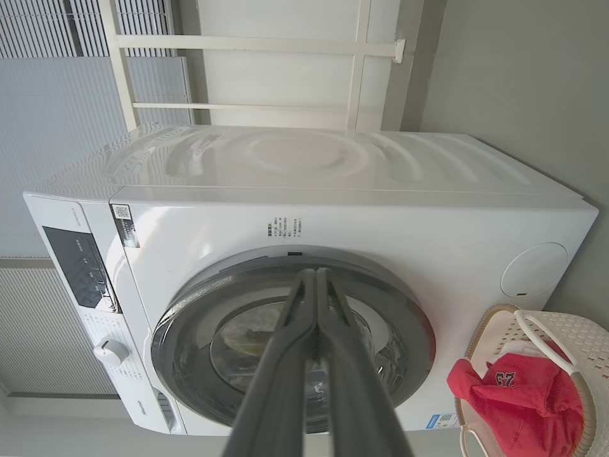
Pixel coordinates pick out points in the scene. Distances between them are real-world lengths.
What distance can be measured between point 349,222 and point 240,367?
1.166ft

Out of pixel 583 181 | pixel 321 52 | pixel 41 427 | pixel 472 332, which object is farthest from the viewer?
pixel 41 427

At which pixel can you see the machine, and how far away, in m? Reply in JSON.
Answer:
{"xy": [345, 209], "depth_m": 0.395}

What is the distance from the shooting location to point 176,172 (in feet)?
1.569

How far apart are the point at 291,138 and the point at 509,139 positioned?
433 mm

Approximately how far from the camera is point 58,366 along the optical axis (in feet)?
5.564

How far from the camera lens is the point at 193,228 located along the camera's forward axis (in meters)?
0.411

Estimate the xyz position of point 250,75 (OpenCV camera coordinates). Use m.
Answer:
(-0.184, -0.528, 1.068)

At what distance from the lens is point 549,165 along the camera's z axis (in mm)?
498

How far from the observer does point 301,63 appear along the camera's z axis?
3.429ft

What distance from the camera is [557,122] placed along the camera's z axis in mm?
482

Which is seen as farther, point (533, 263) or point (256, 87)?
point (256, 87)

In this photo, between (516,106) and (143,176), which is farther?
(516,106)

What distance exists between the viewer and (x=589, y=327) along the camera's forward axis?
39.9 centimetres

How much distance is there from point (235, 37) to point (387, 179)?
766 millimetres

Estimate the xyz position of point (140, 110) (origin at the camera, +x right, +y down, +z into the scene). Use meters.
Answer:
(-0.561, -0.405, 1.054)

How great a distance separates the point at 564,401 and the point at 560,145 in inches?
14.68

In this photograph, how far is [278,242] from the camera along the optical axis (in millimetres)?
417
